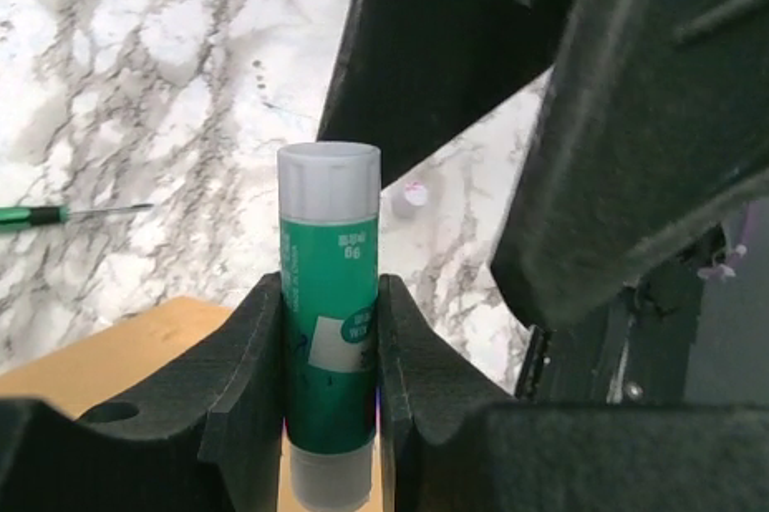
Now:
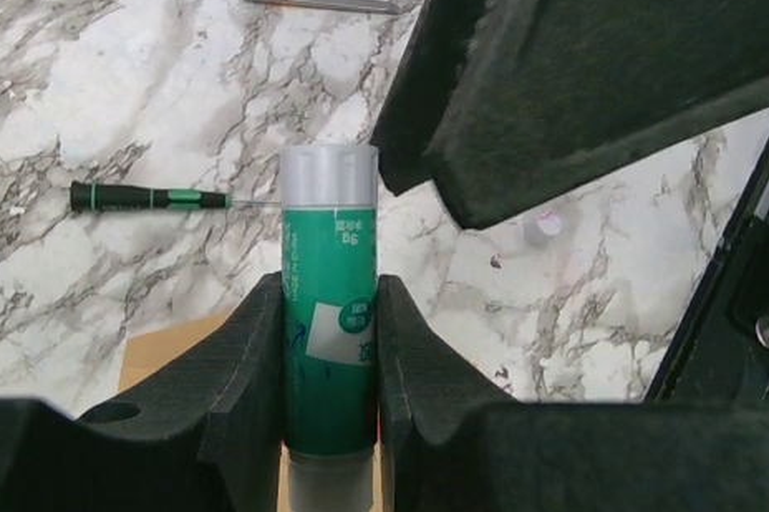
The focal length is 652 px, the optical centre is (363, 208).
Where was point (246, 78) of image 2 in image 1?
[66, 72]
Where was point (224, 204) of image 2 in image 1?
[59, 218]
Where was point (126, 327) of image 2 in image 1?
out of view
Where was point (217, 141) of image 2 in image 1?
[42, 147]
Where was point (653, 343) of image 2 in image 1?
hidden
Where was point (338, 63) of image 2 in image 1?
[173, 46]
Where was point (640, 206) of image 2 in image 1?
[498, 164]
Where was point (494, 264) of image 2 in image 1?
hidden
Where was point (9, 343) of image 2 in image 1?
out of view
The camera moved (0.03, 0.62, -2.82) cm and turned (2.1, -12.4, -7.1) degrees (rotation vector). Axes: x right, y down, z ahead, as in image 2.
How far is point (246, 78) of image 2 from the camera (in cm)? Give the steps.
In image 1: (66, 72)
Lens distortion: small
Without the rotation = (66, 72) rotated by (-2.1, 12.4, 7.1) degrees = (240, 80)
Shift in x = 240 − 246 = -6 px, too small to triangulate
Estimated depth ≈ 48.5 cm
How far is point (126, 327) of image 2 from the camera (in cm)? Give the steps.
In image 1: out of view, so can't triangulate
Estimated depth ≈ 39.0 cm
